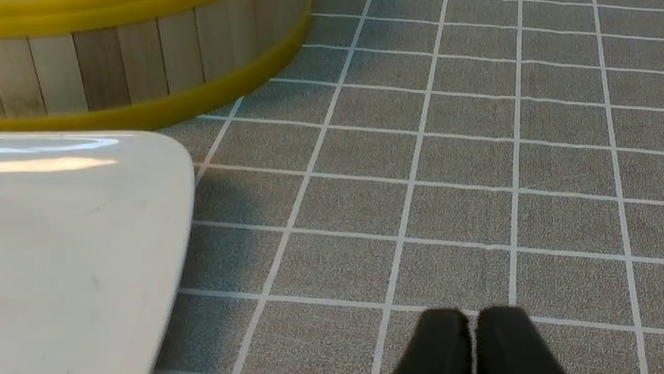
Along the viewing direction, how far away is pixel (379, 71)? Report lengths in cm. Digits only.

47.6

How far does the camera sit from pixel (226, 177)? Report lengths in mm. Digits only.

404

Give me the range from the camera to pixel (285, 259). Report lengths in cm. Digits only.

35.9

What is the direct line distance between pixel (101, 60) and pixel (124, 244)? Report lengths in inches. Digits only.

3.7

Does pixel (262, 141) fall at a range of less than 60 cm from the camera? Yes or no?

yes

